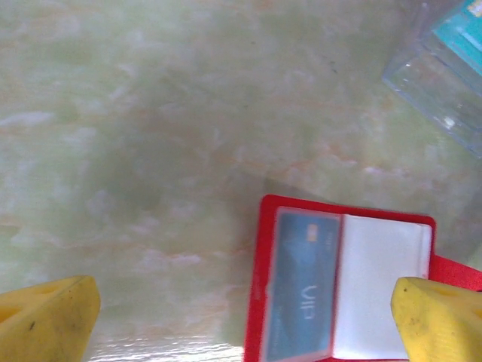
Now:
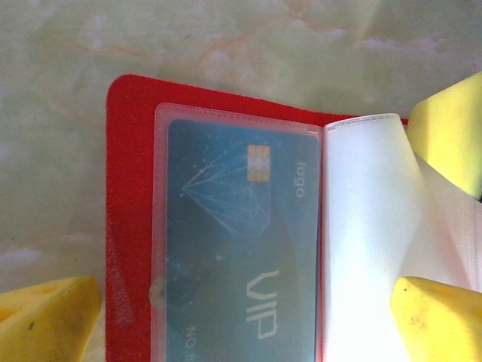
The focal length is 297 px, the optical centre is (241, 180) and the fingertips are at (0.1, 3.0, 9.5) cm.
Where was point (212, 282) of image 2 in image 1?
[290, 287]
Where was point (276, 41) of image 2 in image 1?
[322, 164]
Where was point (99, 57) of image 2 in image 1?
[239, 166]
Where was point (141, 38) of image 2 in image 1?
[259, 158]
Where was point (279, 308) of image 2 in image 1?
[315, 304]
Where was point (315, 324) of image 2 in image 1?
[330, 317]
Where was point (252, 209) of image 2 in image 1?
[308, 254]
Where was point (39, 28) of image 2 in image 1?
[216, 149]
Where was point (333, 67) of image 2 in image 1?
[349, 180]
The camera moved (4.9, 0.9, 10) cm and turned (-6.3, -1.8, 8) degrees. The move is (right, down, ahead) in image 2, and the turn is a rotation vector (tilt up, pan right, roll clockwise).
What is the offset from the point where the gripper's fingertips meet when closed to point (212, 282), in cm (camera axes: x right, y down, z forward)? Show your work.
In image 1: (290, 287)
Lens distortion: small
With the camera's turn undone = (290, 287) rotated by (6.3, 1.8, -8) degrees = (310, 244)
Parallax in x = 310 − 212 = 98 px
Pixels from centre = 310 − 241 = 69 px
Depth = (focal length × move right − pixels from centre × move ahead) / parallax = (297 × 4.9 − 69 × 10) / 98 = (1455.3 − 690) / 98 = 765.3 / 98 = 7.8 cm
Right of the camera = (x − centre x) × depth / focal length = (212 − 241) × 7.8 / 297 = -0.8 cm
Down from the camera = (y − centre y) × depth / focal length = (282 − 180) × 7.8 / 297 = 2.7 cm
From the fingertips = (right, down, depth) − fingertips = (-0.8, 2.7, 7.8) − (0.1, 3.0, 9.5) = (-0.9, -0.3, -1.7) cm
Between the fingers? maybe
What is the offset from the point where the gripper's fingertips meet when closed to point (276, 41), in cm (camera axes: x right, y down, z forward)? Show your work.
In image 1: (322, 164)
Lens distortion: small
With the camera's turn undone = (322, 164) rotated by (6.3, 1.8, -8) degrees = (328, 119)
Parallax in y = 119 − 41 = 78 px
Pixels from centre = 119 − 180 = -61 px
Depth = (focal length × move down − pixels from centre × move ahead) / parallax = (297 × 0.9 − (-61) × 10) / 78 = (267.3 − (-610)) / 78 = 877.3 / 78 = 11.2 cm
Right of the camera = (x − centre x) × depth / focal length = (276 − 241) × 11.2 / 297 = 1.3 cm
Down from the camera = (y − centre y) × depth / focal length = (41 − 180) × 11.2 / 297 = -5.2 cm
From the fingertips = (right, down, depth) − fingertips = (1.3, -5.2, 11.2) − (0.1, 3.0, 9.5) = (1.2, -8.2, 1.7) cm
Between the fingers? no
